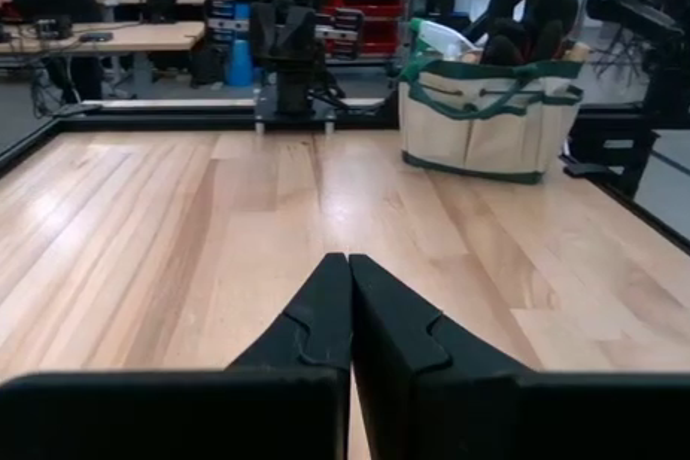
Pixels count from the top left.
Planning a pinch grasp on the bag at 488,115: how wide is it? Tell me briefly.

Around 5.3 in across.

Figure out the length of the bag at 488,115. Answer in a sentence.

That's around 7.7 in.

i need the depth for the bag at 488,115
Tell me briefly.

Estimated at 20.9 in.

